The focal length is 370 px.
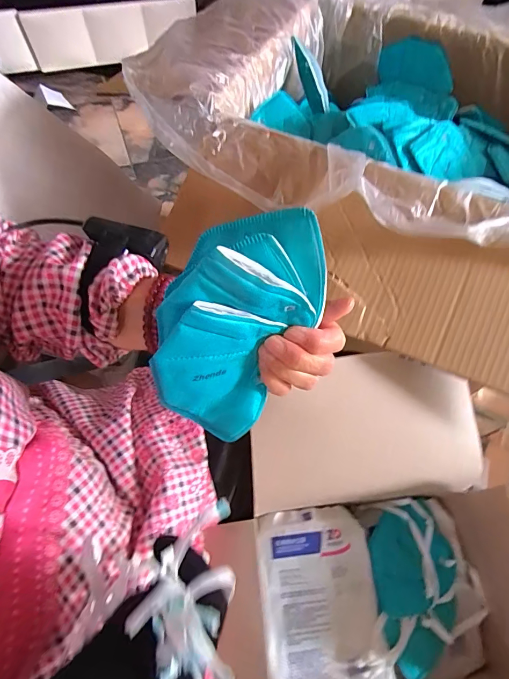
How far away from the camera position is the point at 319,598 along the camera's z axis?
0.40 m

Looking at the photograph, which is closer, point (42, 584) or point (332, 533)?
point (42, 584)

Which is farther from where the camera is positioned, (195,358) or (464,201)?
(464,201)

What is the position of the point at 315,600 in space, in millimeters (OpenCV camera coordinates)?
(68, 290, 402)

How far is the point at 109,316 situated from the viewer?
29.3 cm

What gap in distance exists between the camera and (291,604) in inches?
15.68

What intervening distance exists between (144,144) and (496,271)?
4.206ft

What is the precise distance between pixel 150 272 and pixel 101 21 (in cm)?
142.9

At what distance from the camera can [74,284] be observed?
303 millimetres

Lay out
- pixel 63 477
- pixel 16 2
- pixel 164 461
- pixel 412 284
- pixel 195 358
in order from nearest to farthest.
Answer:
1. pixel 195 358
2. pixel 63 477
3. pixel 164 461
4. pixel 412 284
5. pixel 16 2

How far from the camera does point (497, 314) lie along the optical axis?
394 mm

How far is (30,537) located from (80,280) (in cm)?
19.7

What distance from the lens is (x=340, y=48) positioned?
695 millimetres

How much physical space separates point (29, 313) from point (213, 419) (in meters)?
0.18

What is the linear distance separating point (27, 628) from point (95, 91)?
1690 mm

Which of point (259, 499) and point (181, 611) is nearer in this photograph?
point (181, 611)

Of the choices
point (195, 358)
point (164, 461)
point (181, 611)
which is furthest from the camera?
point (164, 461)

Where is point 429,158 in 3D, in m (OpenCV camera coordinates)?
(0.248, -0.254, 0.524)

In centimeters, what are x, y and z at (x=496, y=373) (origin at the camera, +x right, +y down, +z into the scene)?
(25.6, 3.7, 38.4)

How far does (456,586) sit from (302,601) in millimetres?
199

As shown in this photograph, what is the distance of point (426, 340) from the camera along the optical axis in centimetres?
40.0

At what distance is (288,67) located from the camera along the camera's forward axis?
608 mm

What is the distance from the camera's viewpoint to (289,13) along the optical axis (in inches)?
23.67
